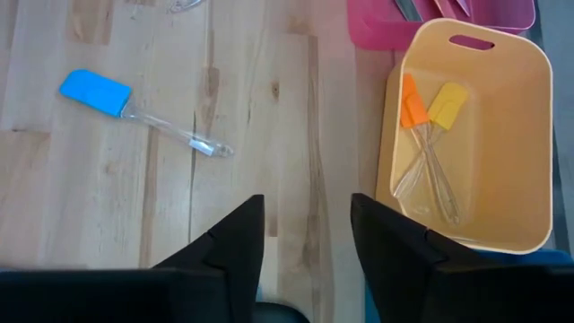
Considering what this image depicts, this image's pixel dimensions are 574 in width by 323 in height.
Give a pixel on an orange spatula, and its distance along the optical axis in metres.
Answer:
[410,113], 0.328 metres

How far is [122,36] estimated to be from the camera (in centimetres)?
29.9

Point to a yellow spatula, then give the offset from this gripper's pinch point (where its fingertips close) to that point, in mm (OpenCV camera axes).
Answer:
(446, 106), offset (176, -81, 227)

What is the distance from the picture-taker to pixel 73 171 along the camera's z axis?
0.900ft

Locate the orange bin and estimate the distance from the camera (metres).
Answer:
(530, 135), 0.284 metres

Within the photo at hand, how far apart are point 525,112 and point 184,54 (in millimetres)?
356

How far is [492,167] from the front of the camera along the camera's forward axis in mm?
316

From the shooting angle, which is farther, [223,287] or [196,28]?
[196,28]

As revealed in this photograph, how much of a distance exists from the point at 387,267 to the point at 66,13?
37.3 centimetres

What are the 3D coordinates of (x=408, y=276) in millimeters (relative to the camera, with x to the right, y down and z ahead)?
(29, 28, 69)

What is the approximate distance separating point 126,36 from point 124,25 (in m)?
0.012

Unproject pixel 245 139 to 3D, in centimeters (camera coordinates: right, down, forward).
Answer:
(-4.1, -2.2, 30.5)

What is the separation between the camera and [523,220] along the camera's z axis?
0.892ft

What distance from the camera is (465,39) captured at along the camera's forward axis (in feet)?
0.952

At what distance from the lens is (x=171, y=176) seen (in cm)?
28.8

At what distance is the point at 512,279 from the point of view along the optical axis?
42 millimetres

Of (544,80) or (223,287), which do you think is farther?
(544,80)

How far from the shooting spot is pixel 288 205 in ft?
0.992

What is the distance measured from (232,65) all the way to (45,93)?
0.183m

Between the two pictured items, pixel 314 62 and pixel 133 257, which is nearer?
pixel 133 257
